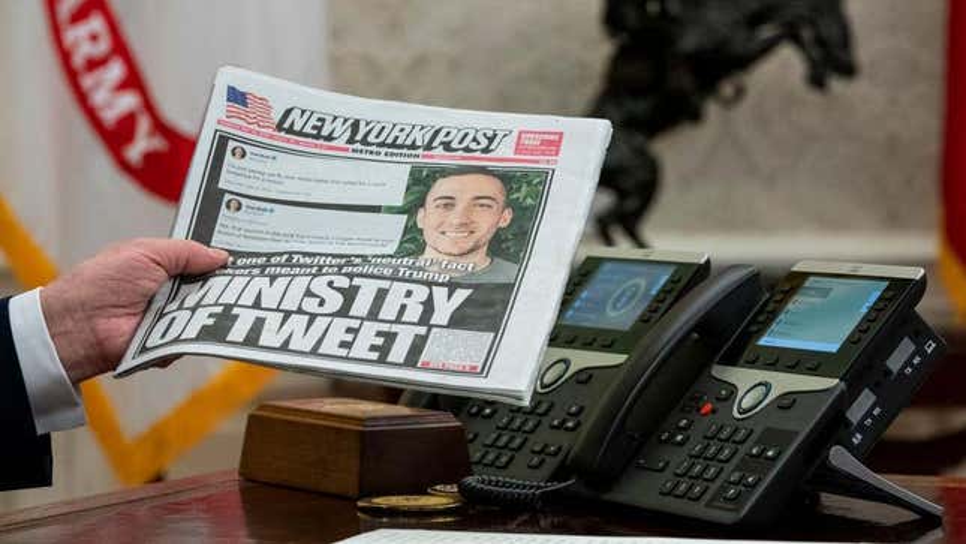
(1) The newspaper at (376, 239) is how far from the camera?
Solution: 1.82 m
(2) the phone handset at (659, 376) further than 1 m from cam
True or false?
Solution: true
(3) What is the depth value of the white shirt cuff?
Solution: 1.92 m
(4) How much distance separates the camera from the coiled phone cord?
Solution: 1.81 m
(5) Let me check the distance from the newspaper at (376, 239) to the wooden box on desk at (352, 447).
Solution: 0.16 m
